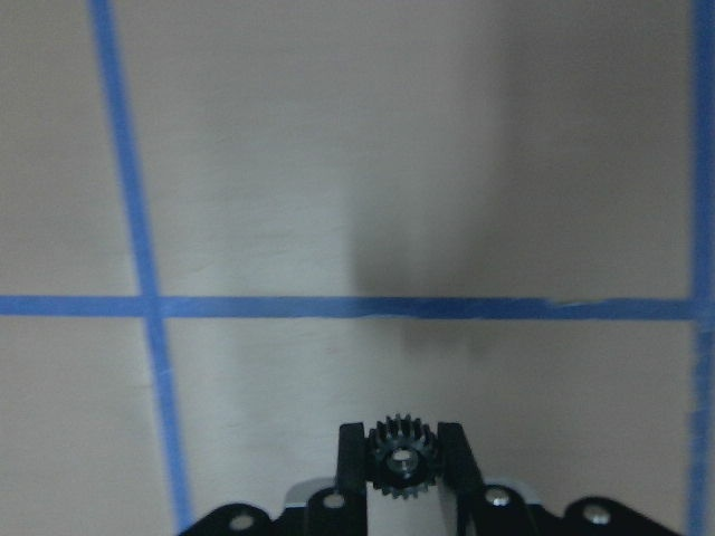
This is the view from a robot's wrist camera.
Prompt: What's the depth of the spot at <55, 209> in this frame?
Response: 0.236 m

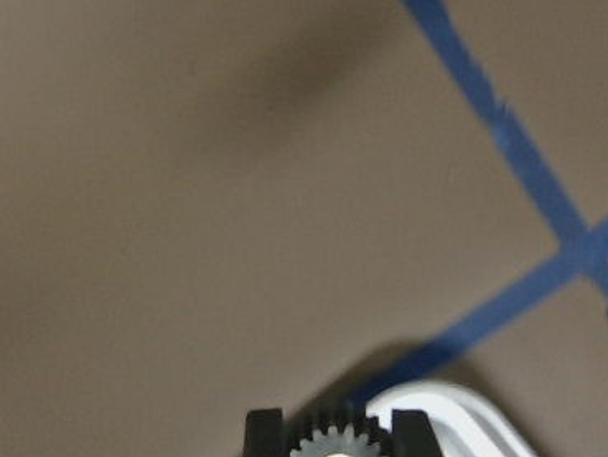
Prompt: What's the depth of the spot at <333, 342> in this frame?
Response: 0.257 m

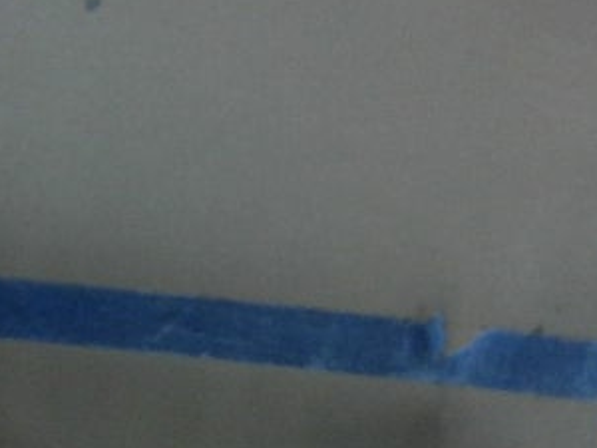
Prompt: What's the depth of the spot at <498, 140> in this frame?
Response: 0.142 m

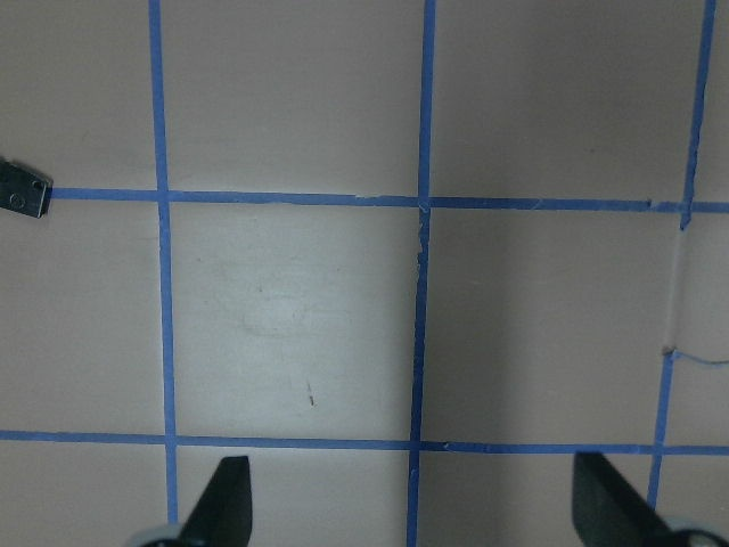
Prompt: What's the depth of the spot at <57, 367> in this frame?
Response: 0.510 m

